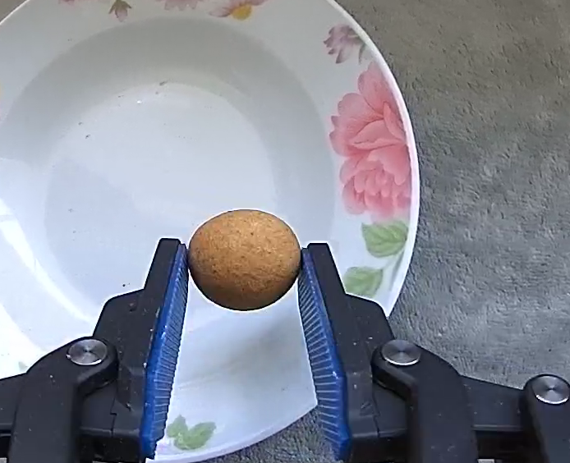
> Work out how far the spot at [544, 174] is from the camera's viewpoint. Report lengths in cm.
16.8 centimeters
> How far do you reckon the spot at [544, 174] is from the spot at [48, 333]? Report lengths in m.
0.185 meters
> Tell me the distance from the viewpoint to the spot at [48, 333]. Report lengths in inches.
6.4 inches
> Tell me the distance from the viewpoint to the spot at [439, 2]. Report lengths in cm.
18.4 centimeters
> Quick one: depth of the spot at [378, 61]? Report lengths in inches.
5.8 inches
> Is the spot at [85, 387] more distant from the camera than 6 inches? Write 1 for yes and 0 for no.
0
